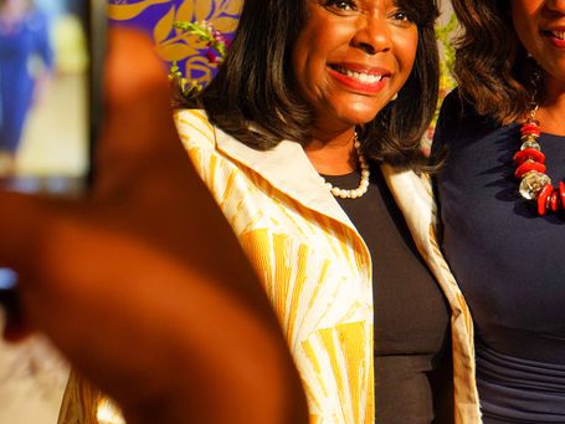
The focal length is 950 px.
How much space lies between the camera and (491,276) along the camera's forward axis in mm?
1080

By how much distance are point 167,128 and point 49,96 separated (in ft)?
0.10

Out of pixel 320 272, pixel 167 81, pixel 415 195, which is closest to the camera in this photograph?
pixel 167 81

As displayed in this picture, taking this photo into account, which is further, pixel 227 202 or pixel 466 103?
pixel 466 103

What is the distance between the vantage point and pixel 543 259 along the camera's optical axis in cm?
105

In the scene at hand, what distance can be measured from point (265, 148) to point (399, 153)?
19 cm

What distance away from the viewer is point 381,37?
1.17m

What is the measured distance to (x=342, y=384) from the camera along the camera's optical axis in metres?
0.94

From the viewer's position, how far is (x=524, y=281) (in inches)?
41.6

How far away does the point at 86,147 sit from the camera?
23 centimetres

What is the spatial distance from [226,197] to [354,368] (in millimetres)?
226

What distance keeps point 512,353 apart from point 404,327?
130mm

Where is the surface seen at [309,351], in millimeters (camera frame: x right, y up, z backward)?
(29, -133, -935)

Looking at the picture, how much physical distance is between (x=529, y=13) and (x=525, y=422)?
508 mm

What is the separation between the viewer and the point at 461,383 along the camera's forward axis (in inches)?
43.6

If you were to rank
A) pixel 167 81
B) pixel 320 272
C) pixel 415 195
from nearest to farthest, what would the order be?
pixel 167 81
pixel 320 272
pixel 415 195

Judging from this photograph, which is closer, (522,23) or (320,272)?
(320,272)

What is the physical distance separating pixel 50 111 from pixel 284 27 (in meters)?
0.99

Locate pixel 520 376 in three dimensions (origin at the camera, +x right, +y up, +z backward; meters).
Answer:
(0.27, -0.19, -1.08)

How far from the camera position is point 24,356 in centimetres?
212

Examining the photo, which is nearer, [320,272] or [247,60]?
[320,272]

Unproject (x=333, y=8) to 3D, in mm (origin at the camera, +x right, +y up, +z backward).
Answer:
(64, 255, -1195)

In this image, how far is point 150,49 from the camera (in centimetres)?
26
